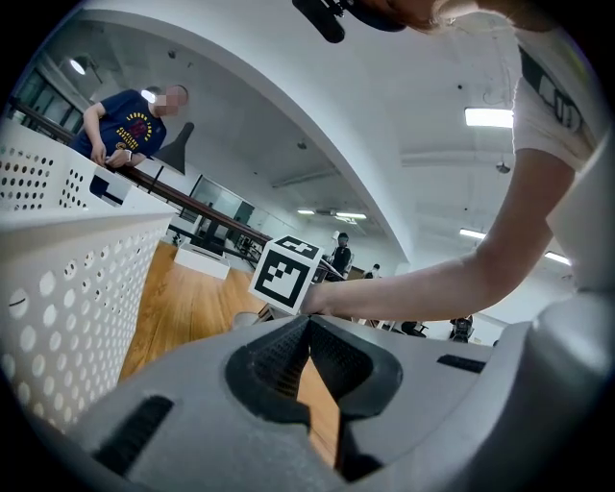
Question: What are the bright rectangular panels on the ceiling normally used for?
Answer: Lighting the room

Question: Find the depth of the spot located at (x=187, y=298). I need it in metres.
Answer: 0.30 m

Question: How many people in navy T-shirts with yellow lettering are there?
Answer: Just one

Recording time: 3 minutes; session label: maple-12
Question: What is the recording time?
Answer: The recording time is 3 minutes.

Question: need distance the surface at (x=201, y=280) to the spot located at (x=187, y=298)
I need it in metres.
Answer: 0.14 m

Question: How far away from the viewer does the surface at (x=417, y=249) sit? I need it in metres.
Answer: 3.90 m

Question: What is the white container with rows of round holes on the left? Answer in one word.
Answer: Basket

